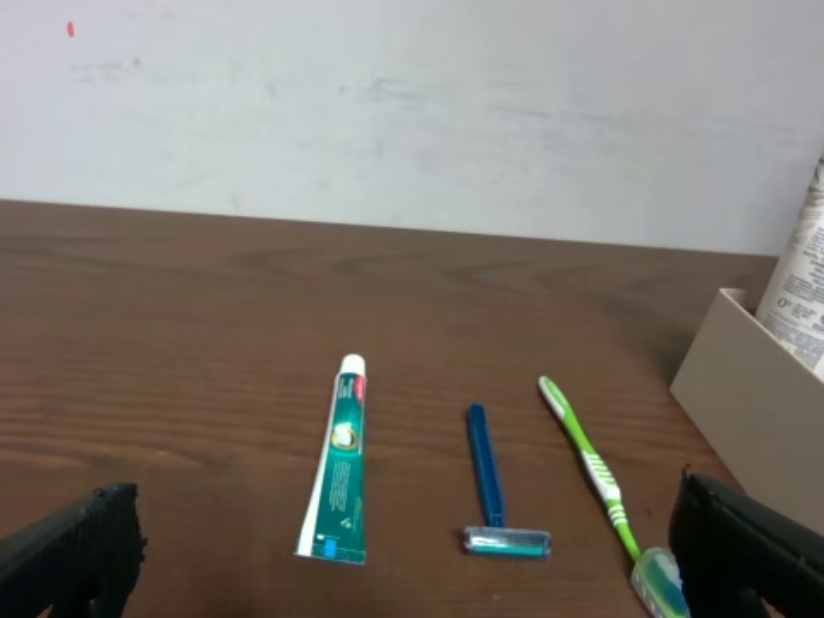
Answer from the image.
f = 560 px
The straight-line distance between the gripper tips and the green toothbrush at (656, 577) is 23 cm.
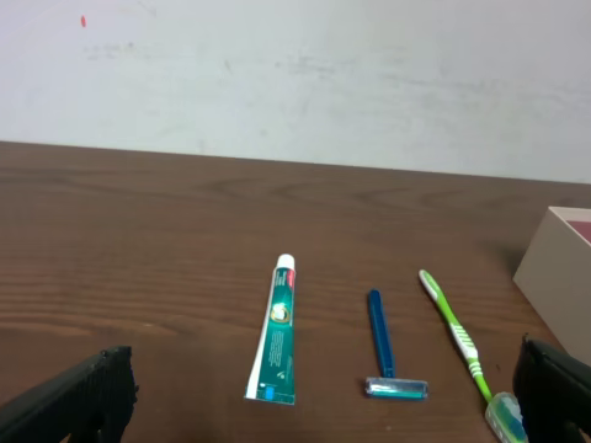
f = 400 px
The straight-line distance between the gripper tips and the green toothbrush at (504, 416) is 23 cm.
